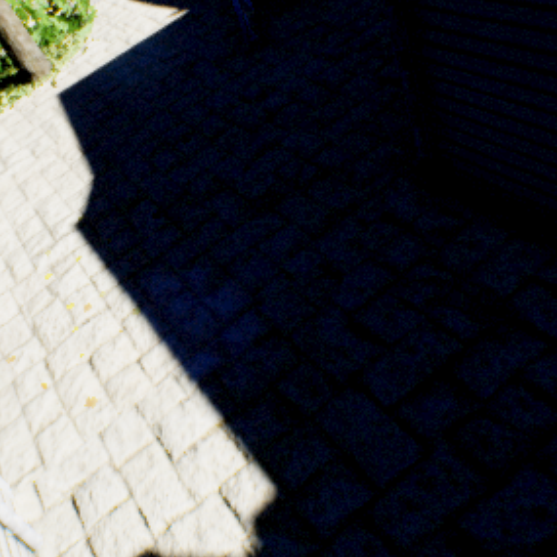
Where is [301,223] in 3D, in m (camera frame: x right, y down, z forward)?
(0.20, -0.58, 6.42)

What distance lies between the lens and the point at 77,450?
211 inches

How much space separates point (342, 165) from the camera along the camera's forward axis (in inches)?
269

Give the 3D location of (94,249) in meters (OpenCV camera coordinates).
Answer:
(-2.14, -0.34, 7.07)

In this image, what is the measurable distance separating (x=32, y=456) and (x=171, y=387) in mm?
1342

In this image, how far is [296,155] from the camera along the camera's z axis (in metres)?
7.18

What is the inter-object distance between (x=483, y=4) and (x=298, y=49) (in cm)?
469

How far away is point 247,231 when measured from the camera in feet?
21.5

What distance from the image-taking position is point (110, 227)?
7262 millimetres

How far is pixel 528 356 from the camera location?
495 cm

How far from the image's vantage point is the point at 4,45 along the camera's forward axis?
10.4 m

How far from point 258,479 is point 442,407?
138 cm

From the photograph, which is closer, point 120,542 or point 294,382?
point 120,542

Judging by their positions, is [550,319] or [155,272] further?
[155,272]

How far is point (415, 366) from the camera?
511 centimetres

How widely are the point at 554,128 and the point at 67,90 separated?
8.14 m

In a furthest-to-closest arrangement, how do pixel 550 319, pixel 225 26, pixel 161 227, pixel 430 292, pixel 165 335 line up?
pixel 225 26 > pixel 161 227 > pixel 165 335 > pixel 430 292 > pixel 550 319

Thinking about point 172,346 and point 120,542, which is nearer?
point 120,542

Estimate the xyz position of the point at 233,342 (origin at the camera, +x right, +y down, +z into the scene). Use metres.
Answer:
(-0.43, 0.53, 5.68)

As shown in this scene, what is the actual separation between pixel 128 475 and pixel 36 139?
6257 millimetres

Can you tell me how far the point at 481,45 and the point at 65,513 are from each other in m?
4.74

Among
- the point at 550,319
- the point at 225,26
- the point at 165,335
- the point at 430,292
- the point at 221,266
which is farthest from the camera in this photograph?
the point at 225,26

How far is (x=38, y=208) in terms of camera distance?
7999 mm
